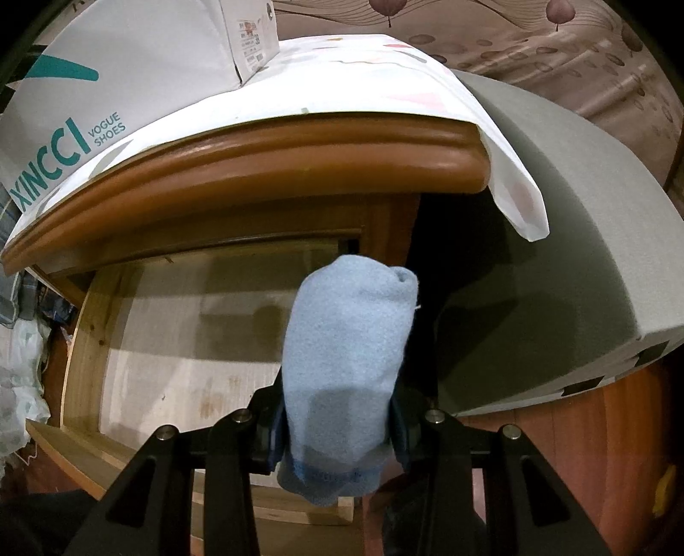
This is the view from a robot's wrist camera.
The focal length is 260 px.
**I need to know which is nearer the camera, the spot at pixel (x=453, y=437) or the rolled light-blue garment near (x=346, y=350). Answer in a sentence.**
Depth-wise, of the spot at pixel (x=453, y=437) and the rolled light-blue garment near (x=346, y=350), the nearer is the spot at pixel (x=453, y=437).

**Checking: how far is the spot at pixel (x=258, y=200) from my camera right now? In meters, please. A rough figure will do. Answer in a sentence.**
The distance from the camera to the spot at pixel (x=258, y=200) is 0.09 m.

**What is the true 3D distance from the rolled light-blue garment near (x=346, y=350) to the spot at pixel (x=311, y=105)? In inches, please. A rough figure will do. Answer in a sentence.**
The direct distance between the rolled light-blue garment near (x=346, y=350) and the spot at pixel (x=311, y=105) works out to 3 in.

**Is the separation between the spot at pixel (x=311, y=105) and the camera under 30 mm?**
Nope.

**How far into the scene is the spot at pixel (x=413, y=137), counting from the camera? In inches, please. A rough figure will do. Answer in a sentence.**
The spot at pixel (x=413, y=137) has a depth from the camera of 3 in.

